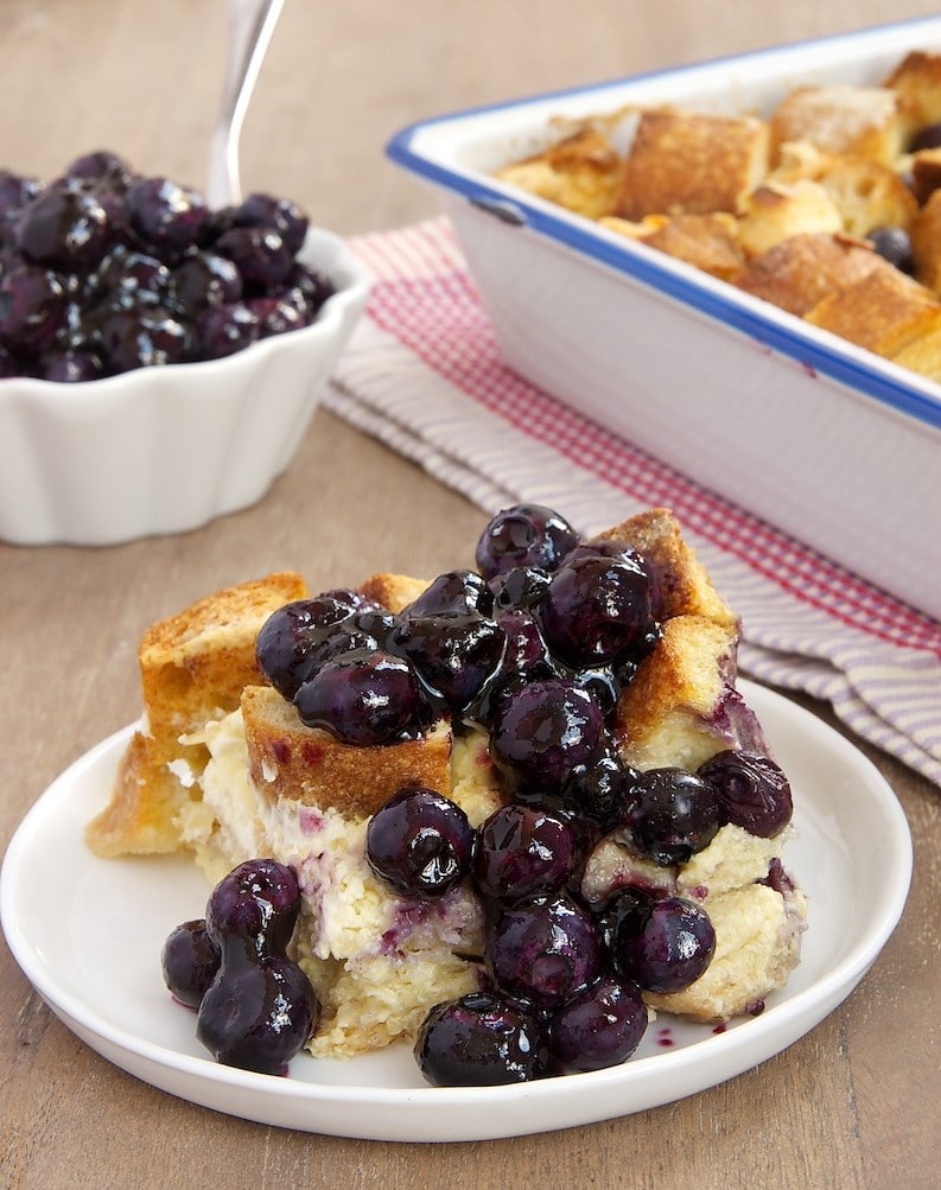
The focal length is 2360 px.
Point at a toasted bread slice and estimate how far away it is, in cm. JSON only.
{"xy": [183, 707], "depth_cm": 37.4}
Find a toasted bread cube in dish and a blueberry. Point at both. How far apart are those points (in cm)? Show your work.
Toasted bread cube in dish: at (690, 164), depth ≈ 53.3 cm
Blueberry: at (481, 1043), depth ≈ 31.6 cm
Difference across the image ≈ 16.4 cm
Depth difference = 53.3 - 31.6 = 21.7 cm
Distance = sqrt(difference across the image^2 + depth difference^2) = sqrt(16.4^2 + 21.7^2) = 27.2 cm
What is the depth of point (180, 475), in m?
0.492
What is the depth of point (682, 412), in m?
0.490
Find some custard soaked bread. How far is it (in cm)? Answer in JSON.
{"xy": [481, 780], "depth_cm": 34.0}
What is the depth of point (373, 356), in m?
0.584
